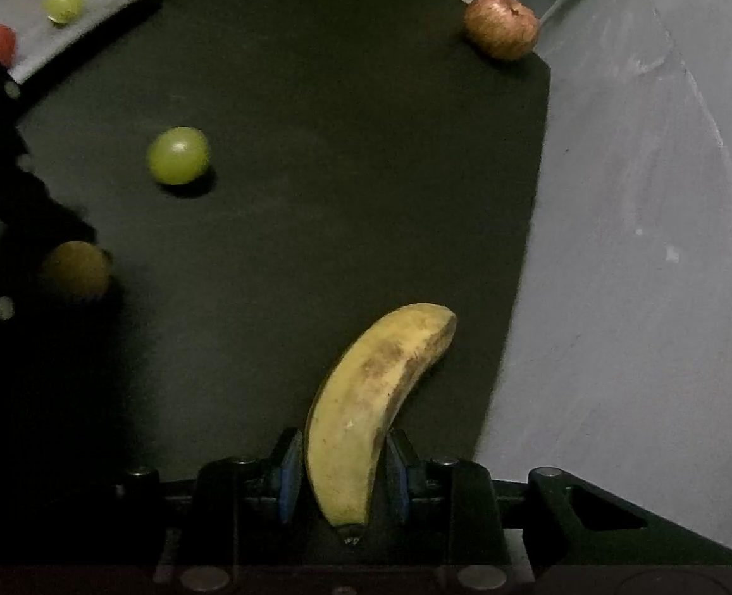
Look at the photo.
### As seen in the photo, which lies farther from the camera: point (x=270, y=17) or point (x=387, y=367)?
Point (x=270, y=17).

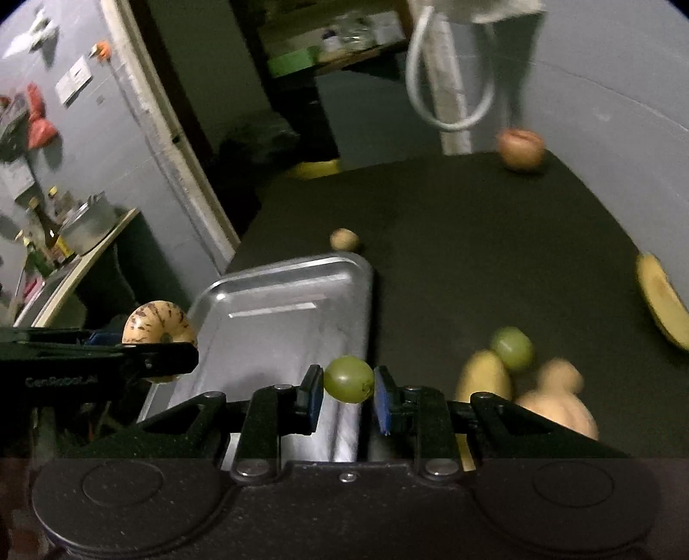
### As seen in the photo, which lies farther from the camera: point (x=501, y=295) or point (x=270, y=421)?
Point (x=501, y=295).

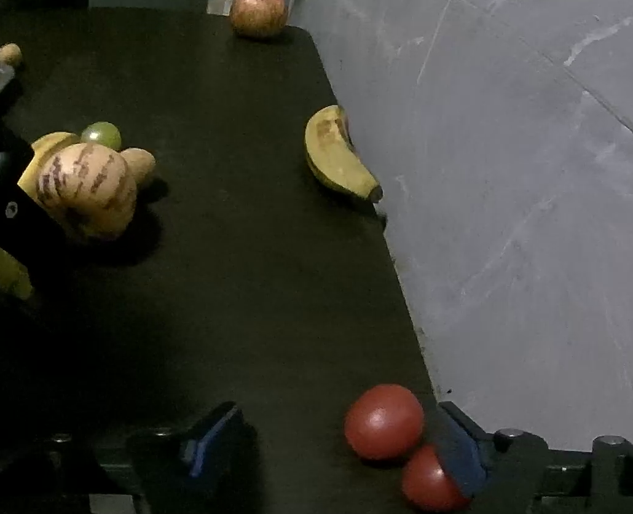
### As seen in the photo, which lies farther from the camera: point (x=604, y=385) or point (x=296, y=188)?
Point (x=296, y=188).

